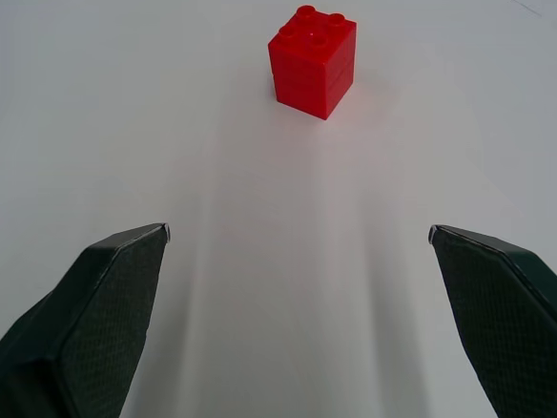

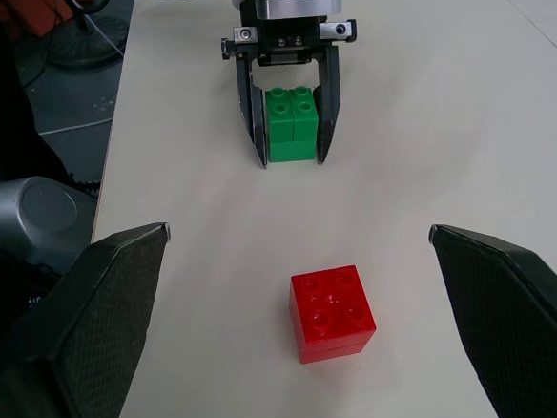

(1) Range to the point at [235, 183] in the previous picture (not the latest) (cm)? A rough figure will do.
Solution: 19cm.
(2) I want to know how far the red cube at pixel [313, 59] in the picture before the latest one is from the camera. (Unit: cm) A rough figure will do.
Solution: 17cm.
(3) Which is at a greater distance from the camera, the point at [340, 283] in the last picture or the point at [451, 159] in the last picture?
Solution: The point at [451, 159] in the last picture.
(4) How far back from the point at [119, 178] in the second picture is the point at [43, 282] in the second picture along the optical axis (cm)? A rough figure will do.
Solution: 12cm.
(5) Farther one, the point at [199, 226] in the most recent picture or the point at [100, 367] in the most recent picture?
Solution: The point at [199, 226] in the most recent picture.
